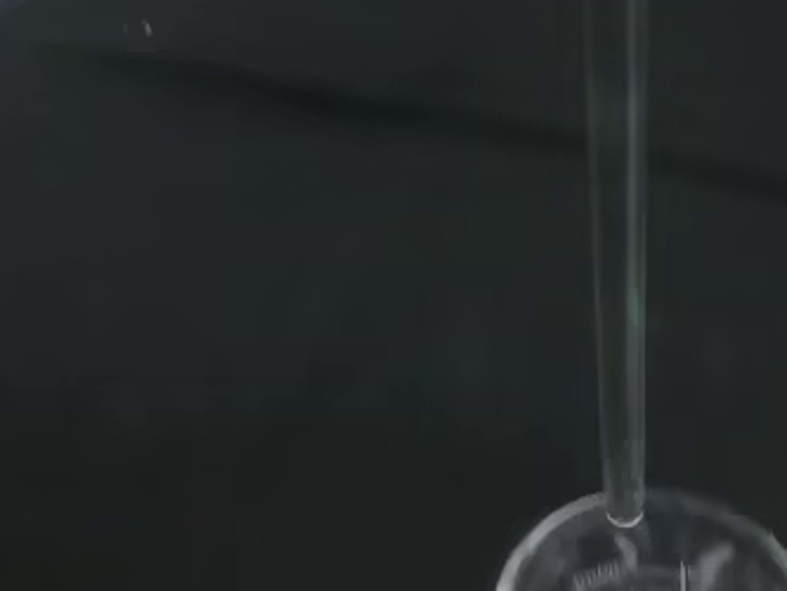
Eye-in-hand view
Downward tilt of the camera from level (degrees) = 46 degrees
